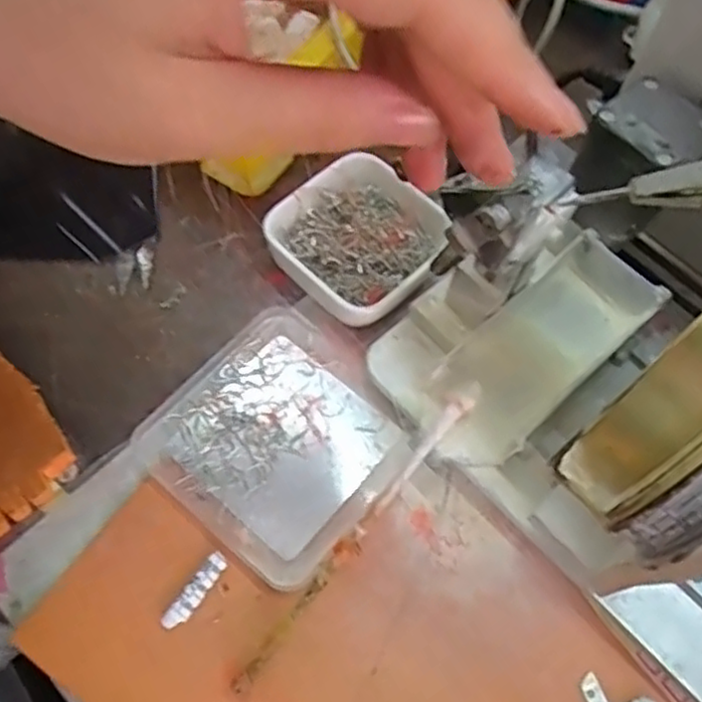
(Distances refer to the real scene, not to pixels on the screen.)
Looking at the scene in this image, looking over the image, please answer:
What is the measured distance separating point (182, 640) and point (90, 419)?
0.117 metres

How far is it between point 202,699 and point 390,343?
179 millimetres

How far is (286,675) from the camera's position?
0.297 metres

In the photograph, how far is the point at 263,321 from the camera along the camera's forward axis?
372mm

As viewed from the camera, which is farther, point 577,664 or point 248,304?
point 248,304

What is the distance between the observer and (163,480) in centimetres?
33.4

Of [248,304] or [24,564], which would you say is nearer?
[24,564]

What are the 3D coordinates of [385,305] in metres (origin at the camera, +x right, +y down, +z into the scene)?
(0.018, -0.023, 0.362)

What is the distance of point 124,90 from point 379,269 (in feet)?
0.767

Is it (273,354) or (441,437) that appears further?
(273,354)

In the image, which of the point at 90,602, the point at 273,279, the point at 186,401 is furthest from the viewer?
the point at 273,279

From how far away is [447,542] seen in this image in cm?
32.8

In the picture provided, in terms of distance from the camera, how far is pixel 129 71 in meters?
0.146

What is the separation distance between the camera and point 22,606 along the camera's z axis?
30.8cm

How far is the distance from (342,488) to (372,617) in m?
0.059

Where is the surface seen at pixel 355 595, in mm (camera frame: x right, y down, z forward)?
(2, 109, 313)

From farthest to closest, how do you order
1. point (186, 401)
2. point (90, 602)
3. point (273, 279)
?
1. point (273, 279)
2. point (186, 401)
3. point (90, 602)

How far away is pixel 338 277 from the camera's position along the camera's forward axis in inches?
14.87

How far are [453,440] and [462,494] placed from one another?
3.3 cm

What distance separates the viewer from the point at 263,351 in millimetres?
366

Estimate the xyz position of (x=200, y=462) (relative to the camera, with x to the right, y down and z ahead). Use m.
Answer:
(-0.072, 0.053, 0.337)

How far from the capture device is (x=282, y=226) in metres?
0.384

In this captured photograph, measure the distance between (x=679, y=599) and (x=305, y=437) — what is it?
0.597 ft
